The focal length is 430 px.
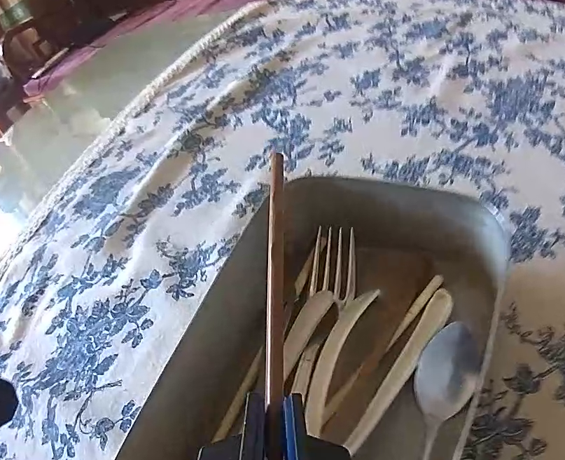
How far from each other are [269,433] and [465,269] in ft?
0.49

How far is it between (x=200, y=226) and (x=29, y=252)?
0.642 feet

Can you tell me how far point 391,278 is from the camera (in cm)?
22.8

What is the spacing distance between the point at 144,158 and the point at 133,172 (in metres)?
0.02

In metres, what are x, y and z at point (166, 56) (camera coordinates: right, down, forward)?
(-0.173, -0.273, 0.613)

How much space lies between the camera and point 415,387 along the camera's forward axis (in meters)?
0.18

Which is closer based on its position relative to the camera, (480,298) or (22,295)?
(480,298)

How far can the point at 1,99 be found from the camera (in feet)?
4.73

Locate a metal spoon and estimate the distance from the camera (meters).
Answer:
(446, 369), 0.175 meters

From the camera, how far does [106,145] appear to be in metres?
0.46

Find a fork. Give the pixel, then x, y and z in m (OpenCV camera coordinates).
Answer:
[332,287], at (0.027, 0.031, 0.229)

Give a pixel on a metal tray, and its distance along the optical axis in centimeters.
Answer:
[491,229], 18.2 centimeters

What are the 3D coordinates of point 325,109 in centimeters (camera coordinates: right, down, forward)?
(3.7, -10.5, 36.5)

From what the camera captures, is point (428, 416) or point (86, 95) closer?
point (428, 416)

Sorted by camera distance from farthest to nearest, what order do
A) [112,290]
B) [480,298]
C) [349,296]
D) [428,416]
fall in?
1. [112,290]
2. [349,296]
3. [480,298]
4. [428,416]

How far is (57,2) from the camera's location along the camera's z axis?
144.4cm

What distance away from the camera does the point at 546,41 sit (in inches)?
14.89

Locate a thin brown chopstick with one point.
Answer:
(274,284)

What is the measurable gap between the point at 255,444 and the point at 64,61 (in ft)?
5.33

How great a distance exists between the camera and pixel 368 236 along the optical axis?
0.23m

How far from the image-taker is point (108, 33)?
1436mm
